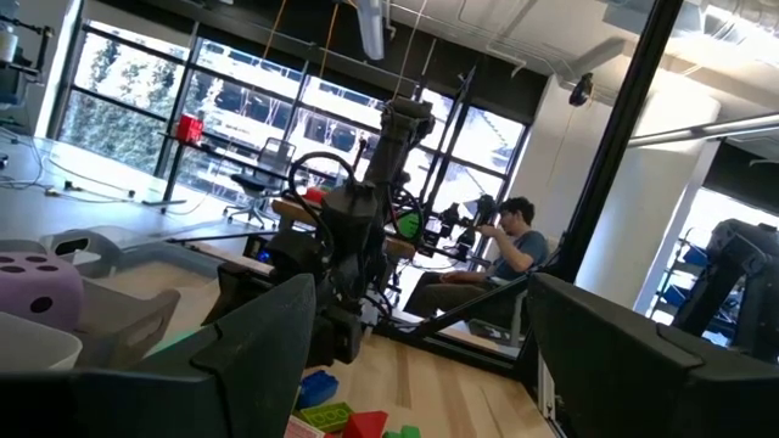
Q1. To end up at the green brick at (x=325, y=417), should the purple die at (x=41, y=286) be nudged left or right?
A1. Right

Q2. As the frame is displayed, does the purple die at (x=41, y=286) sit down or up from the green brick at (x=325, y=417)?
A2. Up

